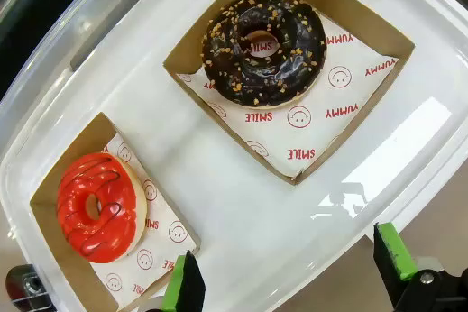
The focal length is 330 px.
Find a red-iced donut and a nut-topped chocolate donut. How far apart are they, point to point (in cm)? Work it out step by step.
Red-iced donut: at (105, 239), depth ≈ 23.5 cm
Nut-topped chocolate donut: at (249, 79), depth ≈ 22.3 cm
Gap across the image ≈ 16.7 cm
Depth gap = 23.5 − 22.3 = 1.2 cm
Distance = √(gap across the image² + depth gap²) = √(16.7² + 1.2²) = 16.7 cm
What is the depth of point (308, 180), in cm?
23.6
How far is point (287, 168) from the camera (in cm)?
23.0
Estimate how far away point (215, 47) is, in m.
0.23
